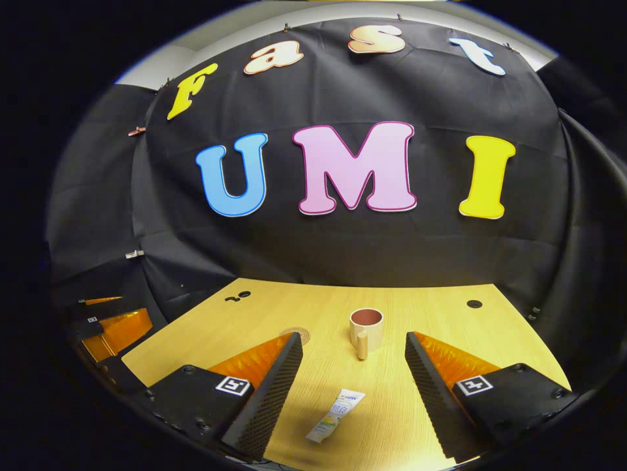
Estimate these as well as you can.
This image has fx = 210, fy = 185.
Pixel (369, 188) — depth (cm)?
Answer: From the lens, pixel (369, 188) is about 58.1 cm away.
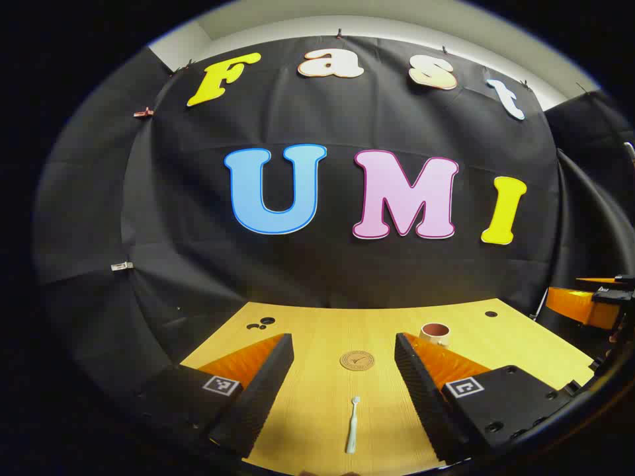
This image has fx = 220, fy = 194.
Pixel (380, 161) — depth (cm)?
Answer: From the lens, pixel (380, 161) is about 60.0 cm away.
